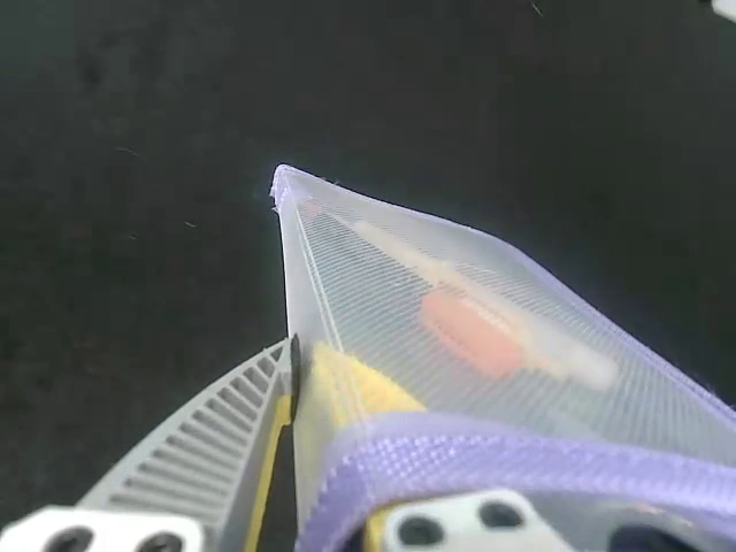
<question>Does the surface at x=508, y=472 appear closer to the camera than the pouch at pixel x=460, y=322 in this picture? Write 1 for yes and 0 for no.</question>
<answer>1</answer>
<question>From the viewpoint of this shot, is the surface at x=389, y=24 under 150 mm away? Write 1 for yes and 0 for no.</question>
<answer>0</answer>
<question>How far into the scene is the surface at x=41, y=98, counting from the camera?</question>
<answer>275 mm.</answer>
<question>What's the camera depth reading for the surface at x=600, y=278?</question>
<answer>315 mm.</answer>
